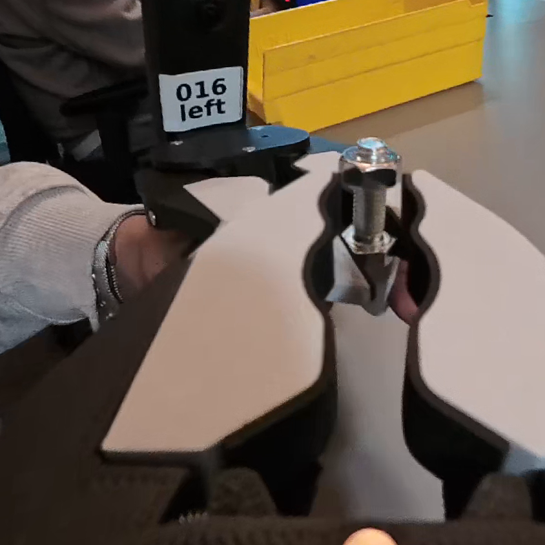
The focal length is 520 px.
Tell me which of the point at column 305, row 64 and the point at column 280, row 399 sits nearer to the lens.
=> the point at column 280, row 399
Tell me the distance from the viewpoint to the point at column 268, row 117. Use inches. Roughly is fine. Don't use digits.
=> twenty-one inches
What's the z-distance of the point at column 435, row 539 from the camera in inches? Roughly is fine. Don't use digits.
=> two inches
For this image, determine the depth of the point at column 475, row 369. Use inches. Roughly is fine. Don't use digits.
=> three inches
